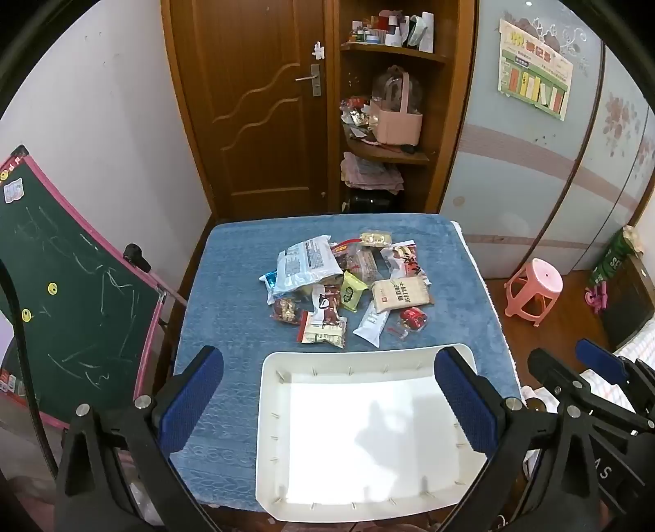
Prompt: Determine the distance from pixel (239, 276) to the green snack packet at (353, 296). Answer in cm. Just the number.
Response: 22.6

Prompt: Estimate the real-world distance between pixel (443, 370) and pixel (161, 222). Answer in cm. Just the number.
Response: 136.9

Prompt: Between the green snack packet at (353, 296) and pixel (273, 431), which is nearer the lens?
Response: pixel (273, 431)

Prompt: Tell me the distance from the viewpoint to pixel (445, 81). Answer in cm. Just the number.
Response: 48.5

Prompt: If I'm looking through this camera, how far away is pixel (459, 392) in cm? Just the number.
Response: 8.1

